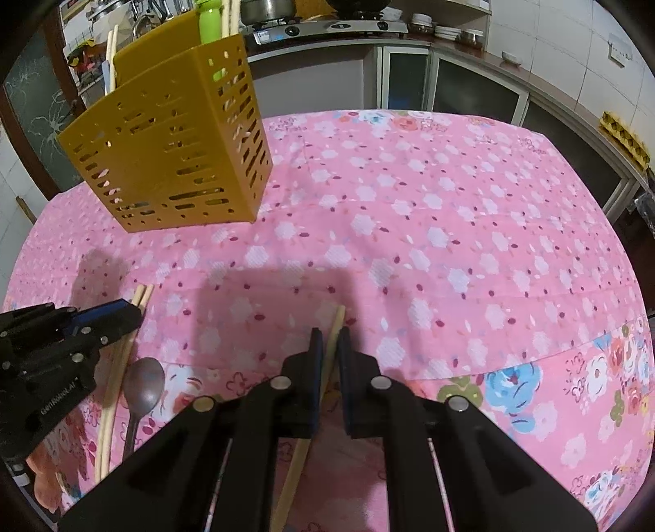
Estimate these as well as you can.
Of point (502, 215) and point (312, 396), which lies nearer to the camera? point (312, 396)
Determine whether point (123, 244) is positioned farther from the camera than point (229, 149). yes
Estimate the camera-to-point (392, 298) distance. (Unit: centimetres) roughly 13.7 cm
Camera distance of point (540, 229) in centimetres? roughly 15.5 cm
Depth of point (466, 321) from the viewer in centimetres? roughly 12.6 cm
